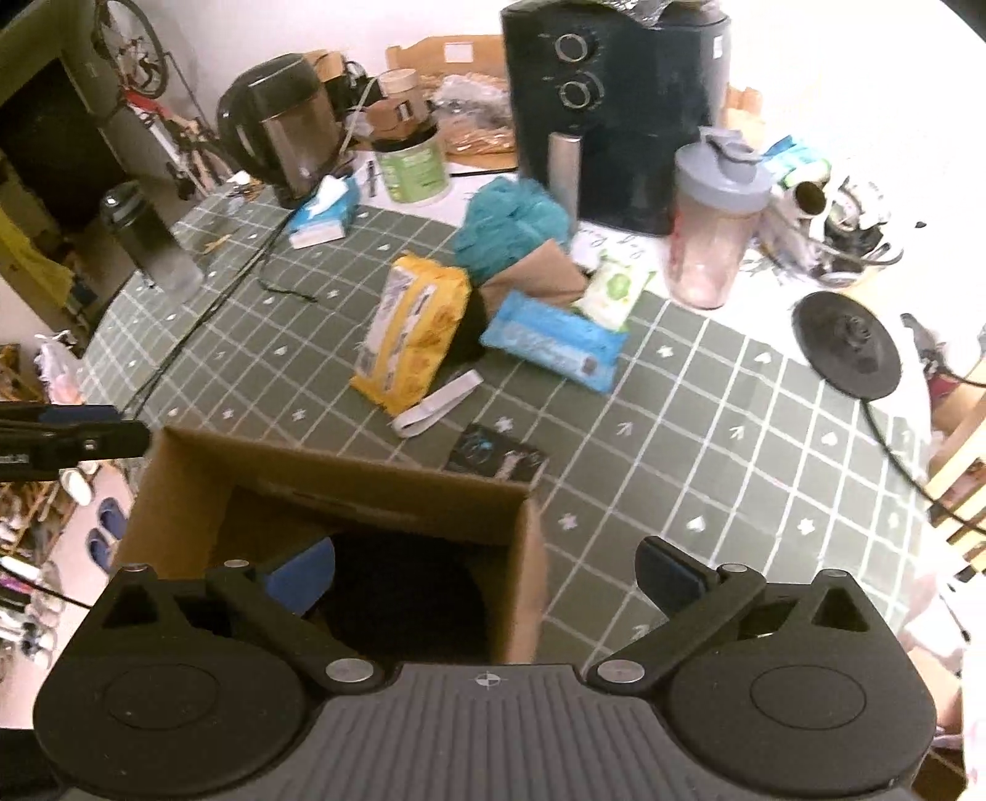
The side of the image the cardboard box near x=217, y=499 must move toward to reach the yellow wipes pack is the right.
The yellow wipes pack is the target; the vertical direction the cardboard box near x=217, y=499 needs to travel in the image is up.
